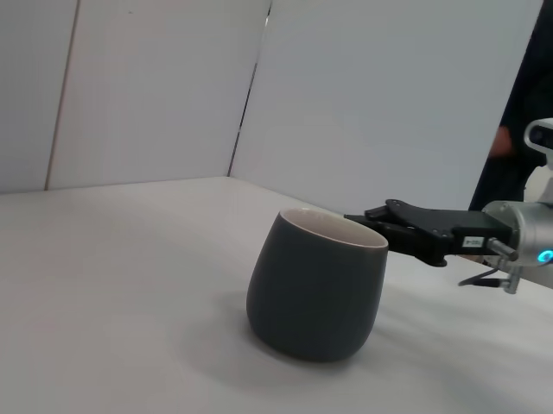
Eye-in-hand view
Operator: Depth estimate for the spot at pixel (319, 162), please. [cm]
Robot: 87.4
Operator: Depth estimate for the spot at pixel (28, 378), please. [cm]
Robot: 26.7
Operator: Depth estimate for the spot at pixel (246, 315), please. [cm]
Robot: 40.3
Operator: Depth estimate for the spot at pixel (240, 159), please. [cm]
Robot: 94.0
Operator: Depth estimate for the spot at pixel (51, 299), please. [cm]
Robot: 35.1
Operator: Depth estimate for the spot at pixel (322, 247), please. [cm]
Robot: 34.6
